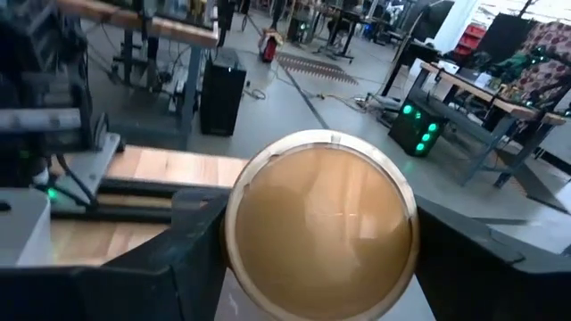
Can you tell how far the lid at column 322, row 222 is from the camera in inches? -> 3.2 inches
